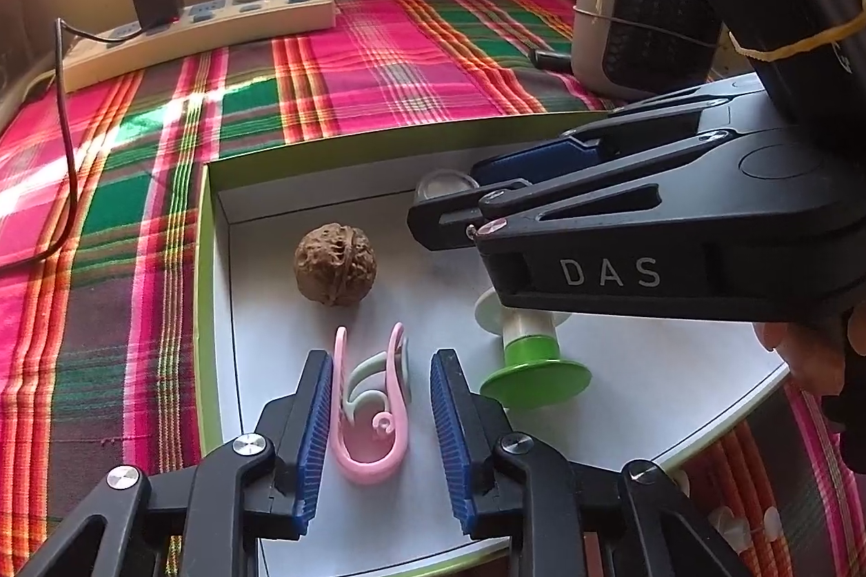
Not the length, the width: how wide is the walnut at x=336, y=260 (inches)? 1.1 inches.
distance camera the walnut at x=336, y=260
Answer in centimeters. 13.5 centimeters.
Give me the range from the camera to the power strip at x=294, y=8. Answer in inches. 11.7 inches.
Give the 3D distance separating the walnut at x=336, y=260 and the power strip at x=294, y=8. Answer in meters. 0.265 meters.
